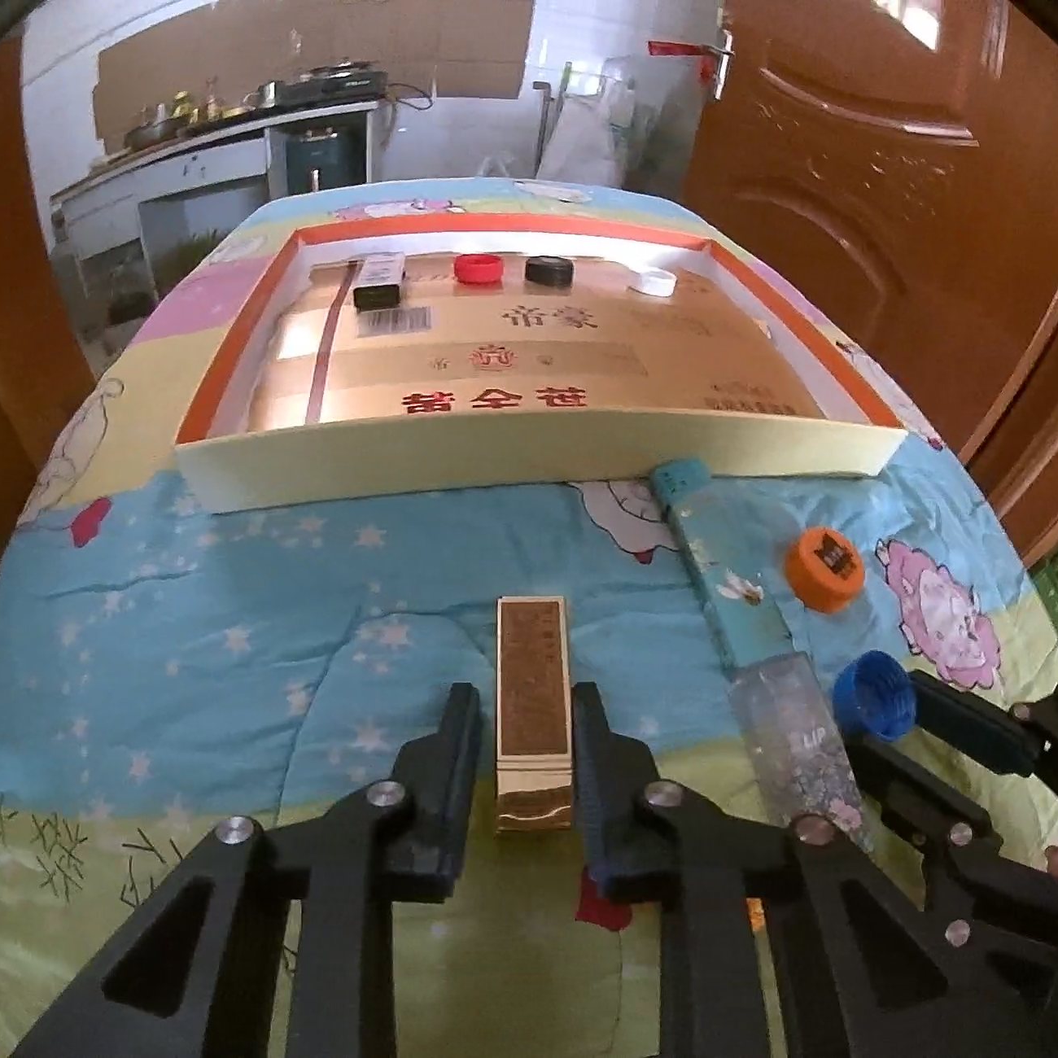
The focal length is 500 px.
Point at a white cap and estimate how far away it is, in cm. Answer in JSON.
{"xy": [654, 283], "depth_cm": 26.4}
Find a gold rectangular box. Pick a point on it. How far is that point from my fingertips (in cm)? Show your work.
Where the fingertips would meet: pixel (525, 699), depth ≈ 13.1 cm
Gold rectangular box: pixel (531, 675), depth ≈ 11.6 cm
Forward = object depth − fingertip depth = 11.6 − 13.1 = -1.5 cm
Right of the fingertips ≈ 0.1 cm
Down from the fingertips ≈ -1.0 cm
Distance = √(forward² + right² + down²) = √((-1.5)² + 0.1² + (-1.0)²) = 1.8 cm
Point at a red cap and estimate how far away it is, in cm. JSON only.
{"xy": [478, 269], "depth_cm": 25.2}
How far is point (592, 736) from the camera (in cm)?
9.8
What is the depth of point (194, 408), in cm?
13.8
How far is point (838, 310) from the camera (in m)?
0.560
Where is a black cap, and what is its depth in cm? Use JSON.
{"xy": [548, 269], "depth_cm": 25.9}
